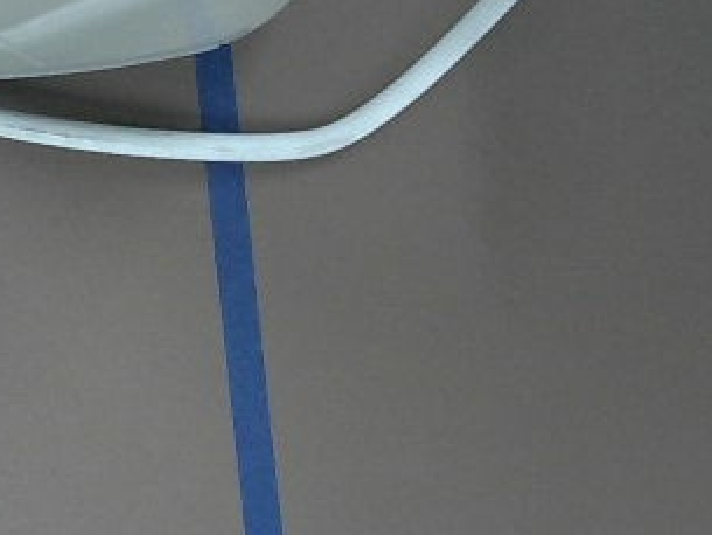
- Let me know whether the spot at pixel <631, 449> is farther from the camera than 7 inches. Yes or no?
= yes
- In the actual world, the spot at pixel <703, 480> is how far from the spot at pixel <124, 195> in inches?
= 6.8
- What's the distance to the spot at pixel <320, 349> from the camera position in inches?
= 11.5
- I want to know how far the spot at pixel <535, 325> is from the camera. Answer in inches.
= 11.7
